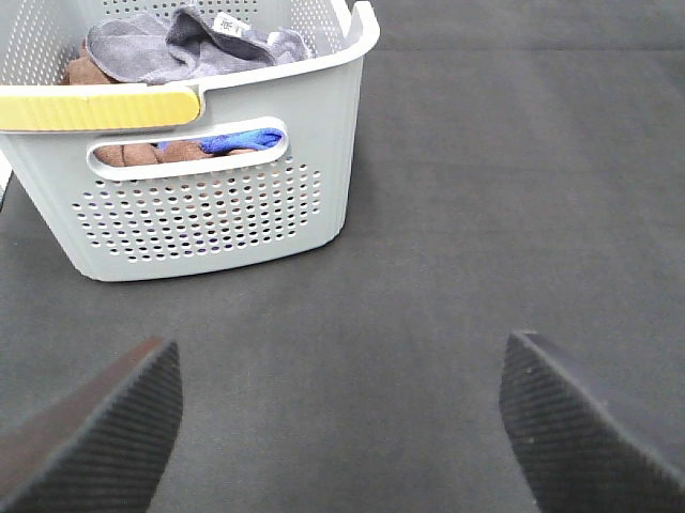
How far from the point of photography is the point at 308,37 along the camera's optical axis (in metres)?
0.56

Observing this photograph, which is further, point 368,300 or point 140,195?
point 368,300

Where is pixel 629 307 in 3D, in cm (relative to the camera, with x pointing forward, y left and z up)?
(43.6, -23.7, -6.1)

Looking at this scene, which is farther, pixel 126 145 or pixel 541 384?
pixel 126 145

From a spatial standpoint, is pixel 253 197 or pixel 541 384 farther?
pixel 253 197

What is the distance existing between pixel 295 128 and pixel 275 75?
0.157ft

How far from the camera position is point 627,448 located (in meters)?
0.07

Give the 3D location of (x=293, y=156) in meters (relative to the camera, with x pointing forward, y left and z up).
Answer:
(0.363, 0.032, 0.053)

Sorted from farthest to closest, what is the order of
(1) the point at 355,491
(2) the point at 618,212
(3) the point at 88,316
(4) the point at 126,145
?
(2) the point at 618,212 → (4) the point at 126,145 → (3) the point at 88,316 → (1) the point at 355,491

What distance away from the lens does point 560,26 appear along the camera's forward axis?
74.7 cm

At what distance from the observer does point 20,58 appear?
427 mm

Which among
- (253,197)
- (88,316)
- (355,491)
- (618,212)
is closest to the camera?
(355,491)

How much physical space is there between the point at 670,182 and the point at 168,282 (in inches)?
19.47

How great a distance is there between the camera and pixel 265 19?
0.64 meters

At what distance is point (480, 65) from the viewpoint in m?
0.67

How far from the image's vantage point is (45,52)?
1.606 ft

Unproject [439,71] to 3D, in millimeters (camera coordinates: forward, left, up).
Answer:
(663, -124, 203)

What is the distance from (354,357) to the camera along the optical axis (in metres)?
0.40

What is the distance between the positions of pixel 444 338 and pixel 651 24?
63.3 centimetres

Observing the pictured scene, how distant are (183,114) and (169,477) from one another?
8.91 inches

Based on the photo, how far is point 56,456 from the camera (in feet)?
0.23

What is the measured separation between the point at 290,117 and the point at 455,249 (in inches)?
8.27

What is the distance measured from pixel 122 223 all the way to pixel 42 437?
12.67 inches
